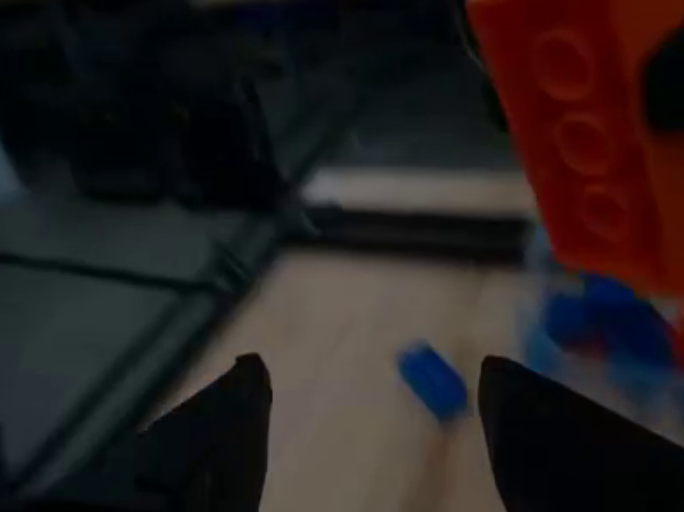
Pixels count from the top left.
If a portrait-mode effect kept the foreground crisp and blurred the background, which of the orange studded block seen at x=631, y=186 or the blue block seen at x=429, y=377 would end up sharper?
Answer: the orange studded block
If the orange studded block seen at x=631, y=186 is the target, is a rightward correction in the camera view the wrong move?
Answer: no
If the blue block seen at x=429, y=377 and the orange studded block seen at x=631, y=186 were slid sideways until both sat on one line of sight from the camera, which would block the view of the other, the orange studded block seen at x=631, y=186 or the blue block seen at x=429, y=377?
Answer: the orange studded block
